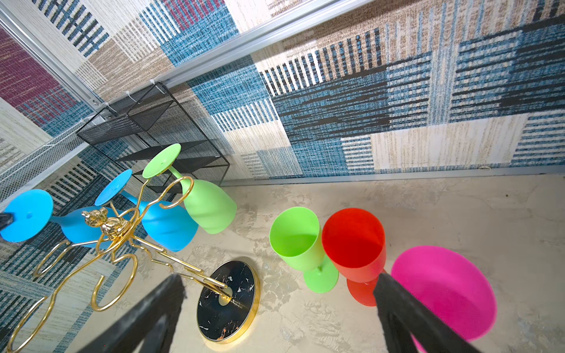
Whether the pink bowl located at <442, 278> is to the gripper's right.
1) Yes
2) No
=> 1) Yes
Looking at this photo, what's the depth of the pink bowl located at <442, 278>?
1) 24 cm
2) 72 cm
3) 42 cm
=> 1) 24 cm
